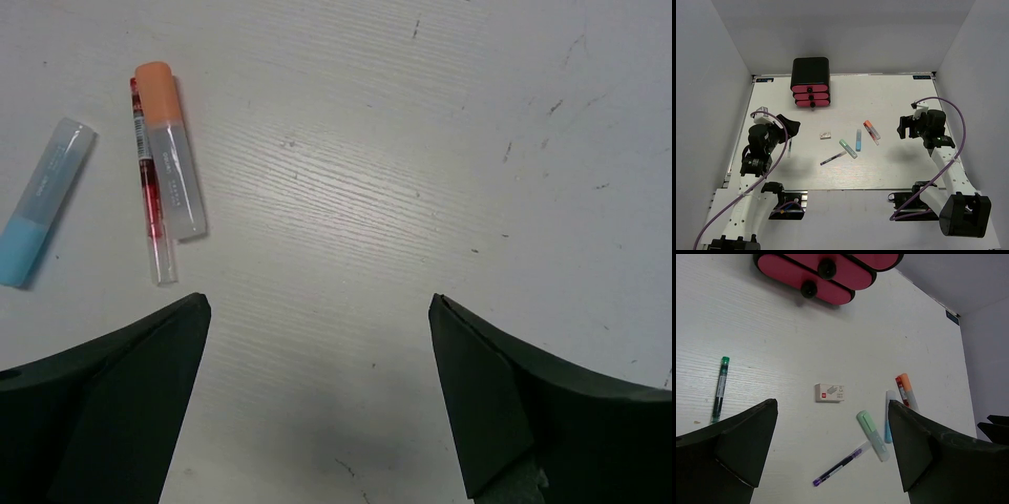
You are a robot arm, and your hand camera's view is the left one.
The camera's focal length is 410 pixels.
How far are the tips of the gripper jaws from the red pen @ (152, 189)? 18.1 cm
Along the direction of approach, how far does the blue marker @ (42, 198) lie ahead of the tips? 11.6 cm
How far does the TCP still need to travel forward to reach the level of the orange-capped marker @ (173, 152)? 14.0 cm
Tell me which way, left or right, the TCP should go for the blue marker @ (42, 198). left
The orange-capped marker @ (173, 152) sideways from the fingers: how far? left: 10.1 cm
